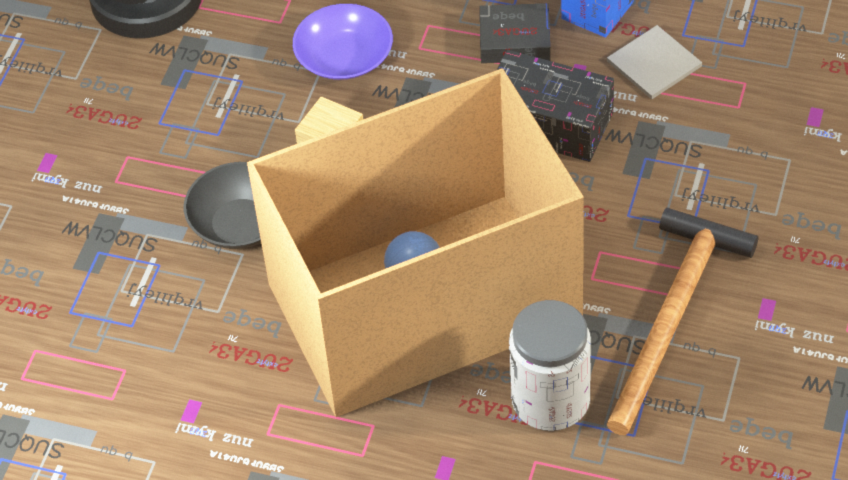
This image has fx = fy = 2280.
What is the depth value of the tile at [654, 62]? 2.77 meters.
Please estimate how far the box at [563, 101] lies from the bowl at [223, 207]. 0.42 meters.
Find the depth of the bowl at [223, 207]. 2.67 meters.
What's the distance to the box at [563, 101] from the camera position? 2.67 meters.
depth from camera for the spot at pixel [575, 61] 2.79 meters.
